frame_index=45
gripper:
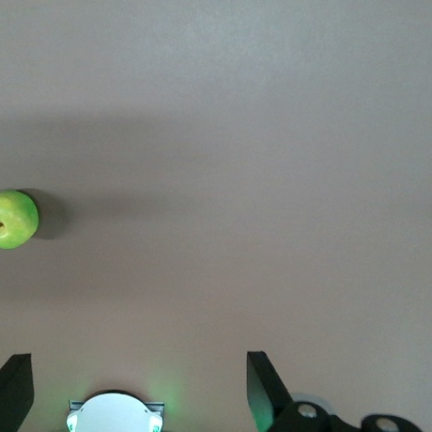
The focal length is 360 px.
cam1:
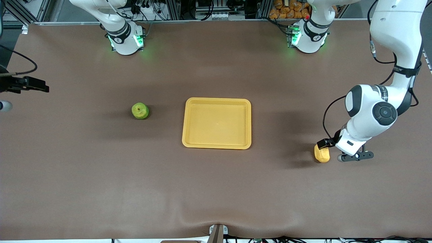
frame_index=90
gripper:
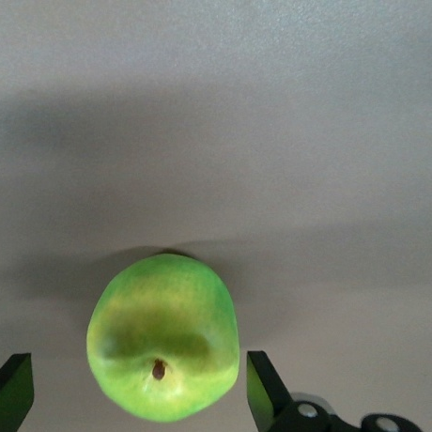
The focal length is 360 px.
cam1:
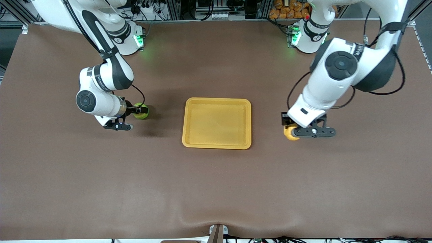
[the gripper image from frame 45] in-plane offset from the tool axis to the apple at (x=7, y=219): left by 7.8 inches, then up by 1.3 inches
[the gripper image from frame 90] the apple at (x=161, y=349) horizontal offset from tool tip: right by 0.4 inches
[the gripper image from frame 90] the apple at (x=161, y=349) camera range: 6.4 inches
